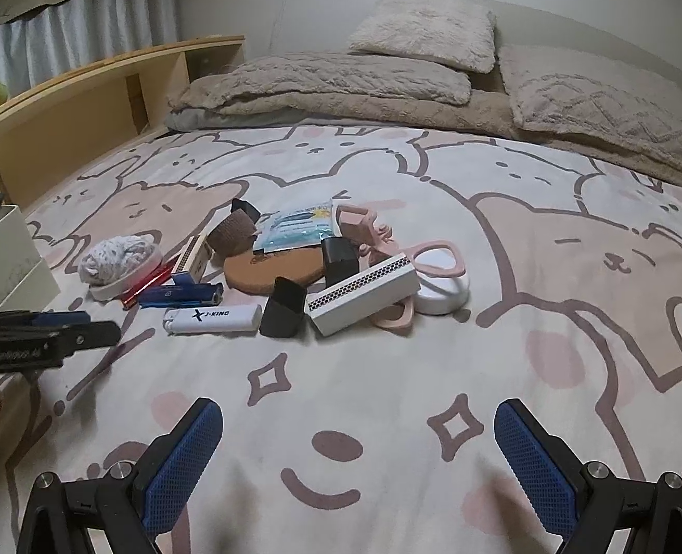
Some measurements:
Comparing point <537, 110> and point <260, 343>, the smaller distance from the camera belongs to point <260, 343>.
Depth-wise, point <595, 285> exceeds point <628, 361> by 6.1cm.
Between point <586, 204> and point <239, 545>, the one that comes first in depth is point <239, 545>.
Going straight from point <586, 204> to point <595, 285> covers 18.7cm.
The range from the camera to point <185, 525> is 9.9cm.
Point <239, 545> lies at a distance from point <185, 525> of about 2.9cm.
